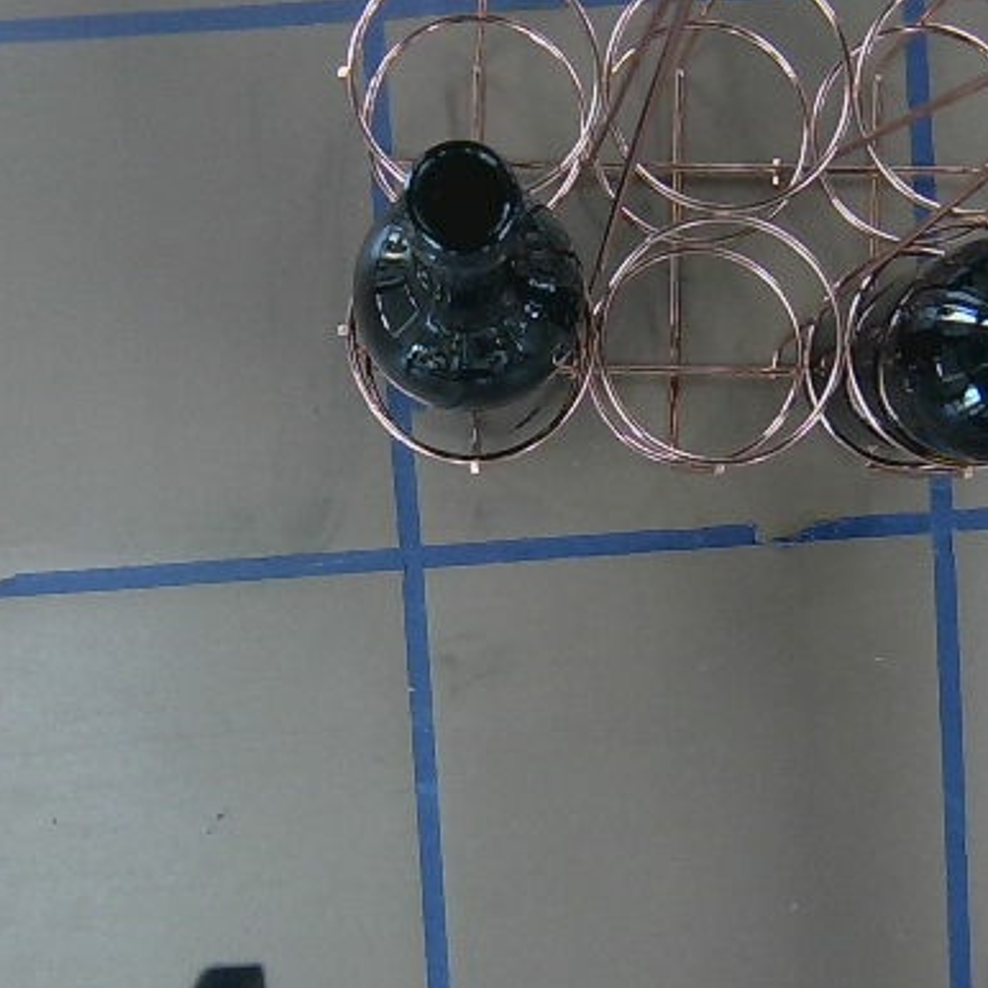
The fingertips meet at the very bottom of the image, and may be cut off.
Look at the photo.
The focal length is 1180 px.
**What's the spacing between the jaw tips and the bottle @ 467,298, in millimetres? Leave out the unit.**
206

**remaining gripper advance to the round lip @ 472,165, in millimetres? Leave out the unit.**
120

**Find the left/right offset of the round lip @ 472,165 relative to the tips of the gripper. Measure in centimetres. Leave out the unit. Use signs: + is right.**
-2.6

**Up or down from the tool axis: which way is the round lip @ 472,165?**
up

